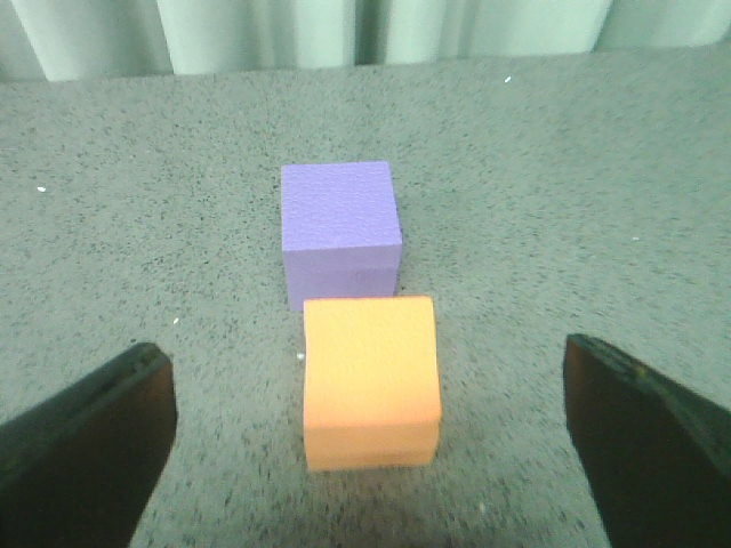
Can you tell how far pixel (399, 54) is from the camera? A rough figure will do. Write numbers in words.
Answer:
forty-seven centimetres
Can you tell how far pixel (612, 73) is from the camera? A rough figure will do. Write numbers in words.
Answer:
forty-seven centimetres
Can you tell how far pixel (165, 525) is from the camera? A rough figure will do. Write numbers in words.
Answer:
twenty-five centimetres
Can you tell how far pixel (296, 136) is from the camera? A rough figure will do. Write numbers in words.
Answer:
forty-one centimetres
